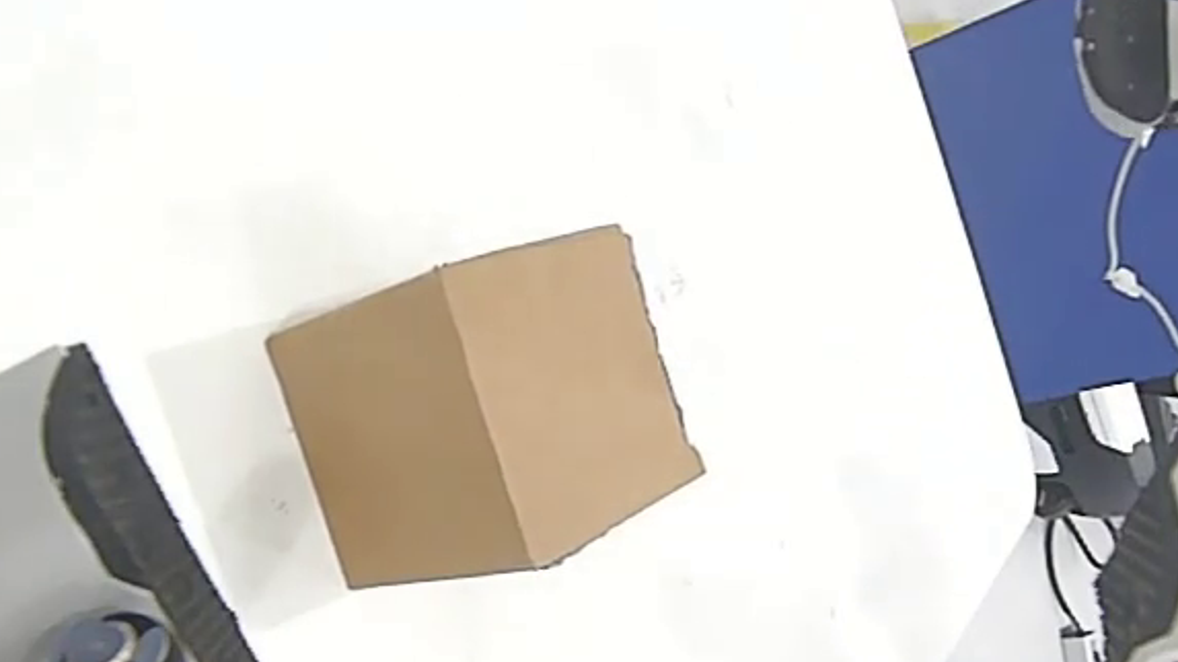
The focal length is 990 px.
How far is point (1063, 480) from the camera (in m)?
2.68
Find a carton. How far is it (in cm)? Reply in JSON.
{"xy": [490, 430], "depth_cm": 25.6}
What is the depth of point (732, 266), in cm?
50.8
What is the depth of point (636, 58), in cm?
47.5
